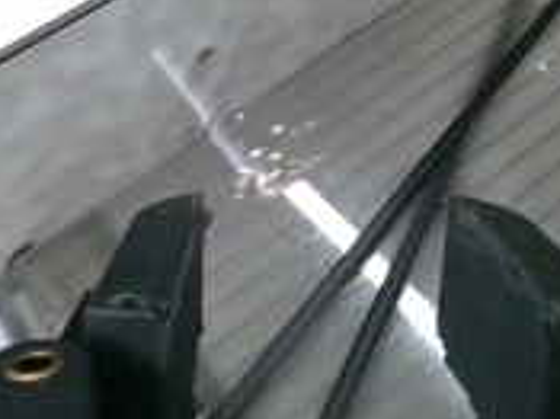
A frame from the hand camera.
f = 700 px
* **farther from lens, the spot at (x=36, y=366) or the spot at (x=110, y=94):** spot at (x=110, y=94)
* **farther from lens, the spot at (x=321, y=231) or the spot at (x=353, y=39):** spot at (x=353, y=39)
* **the spot at (x=353, y=39) to the spot at (x=321, y=231) straight line (mm):** 81
* **the spot at (x=305, y=36) depth value (mm):** 249
* **the spot at (x=385, y=132) distance to camera (mm):** 242
